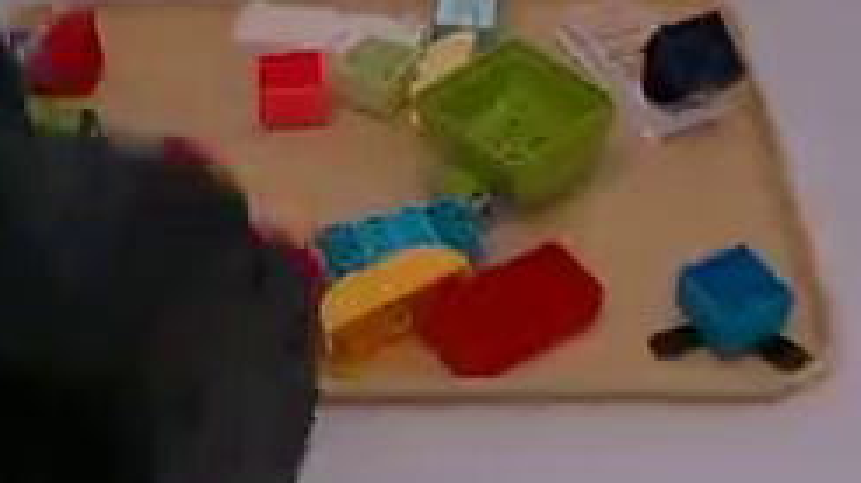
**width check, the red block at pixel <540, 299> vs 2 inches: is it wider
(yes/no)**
no

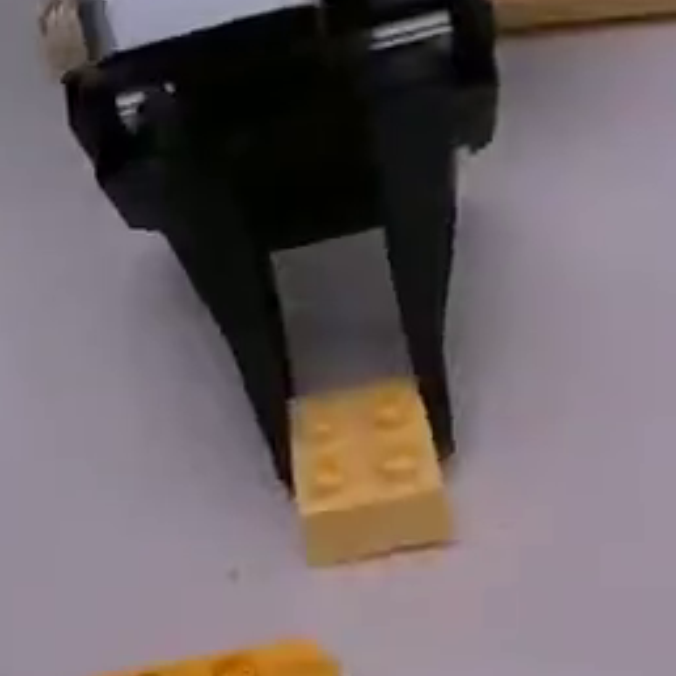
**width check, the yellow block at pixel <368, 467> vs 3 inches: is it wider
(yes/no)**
no

